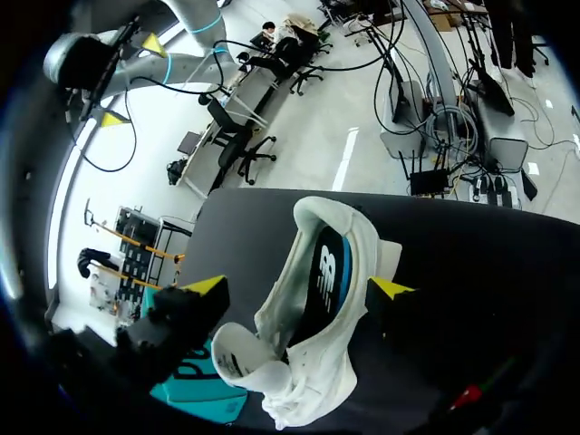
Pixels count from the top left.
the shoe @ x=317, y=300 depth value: 0.6 feet
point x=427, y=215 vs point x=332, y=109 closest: point x=427, y=215
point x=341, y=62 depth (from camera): 7.0 feet
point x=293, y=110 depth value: 7.9 feet
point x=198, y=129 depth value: 8.8 feet
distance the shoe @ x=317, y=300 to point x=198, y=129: 10.9 feet
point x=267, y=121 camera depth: 9.3 feet
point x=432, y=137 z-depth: 2.2 feet
